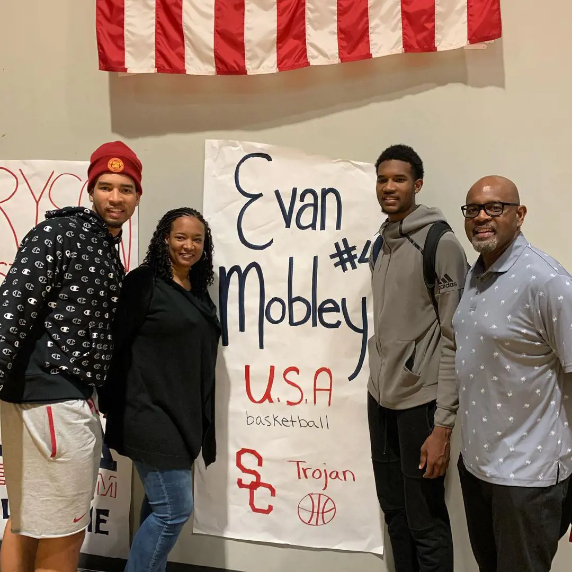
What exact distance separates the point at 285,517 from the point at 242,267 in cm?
88

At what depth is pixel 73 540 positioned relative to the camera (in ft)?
4.51

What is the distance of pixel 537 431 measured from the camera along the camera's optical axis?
1149 mm

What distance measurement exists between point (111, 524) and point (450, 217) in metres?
1.62

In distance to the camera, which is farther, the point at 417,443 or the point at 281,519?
the point at 281,519

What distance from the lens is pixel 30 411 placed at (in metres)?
1.27

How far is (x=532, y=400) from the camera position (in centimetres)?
115

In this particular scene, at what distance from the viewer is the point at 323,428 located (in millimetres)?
1807

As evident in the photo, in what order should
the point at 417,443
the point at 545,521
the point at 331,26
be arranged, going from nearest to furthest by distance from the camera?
the point at 545,521, the point at 417,443, the point at 331,26

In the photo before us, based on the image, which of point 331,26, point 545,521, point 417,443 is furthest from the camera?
point 331,26

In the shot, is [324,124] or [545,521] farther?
[324,124]

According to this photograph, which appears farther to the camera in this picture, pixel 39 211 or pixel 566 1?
pixel 39 211

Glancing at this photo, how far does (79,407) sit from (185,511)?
18.4 inches

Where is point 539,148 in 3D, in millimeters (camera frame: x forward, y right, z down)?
(1638, 783, -425)

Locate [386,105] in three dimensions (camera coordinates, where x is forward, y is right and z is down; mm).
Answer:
(1729, 327, -589)

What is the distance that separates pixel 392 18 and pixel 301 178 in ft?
1.87

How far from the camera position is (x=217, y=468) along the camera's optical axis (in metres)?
1.88

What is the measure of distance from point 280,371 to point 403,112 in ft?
3.11

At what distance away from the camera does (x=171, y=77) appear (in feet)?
6.12

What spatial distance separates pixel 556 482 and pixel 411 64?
128cm

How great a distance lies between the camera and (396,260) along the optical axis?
1484mm

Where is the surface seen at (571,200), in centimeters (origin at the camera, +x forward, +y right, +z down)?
(163, 87, -26)

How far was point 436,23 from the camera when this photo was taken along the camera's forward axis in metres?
1.64
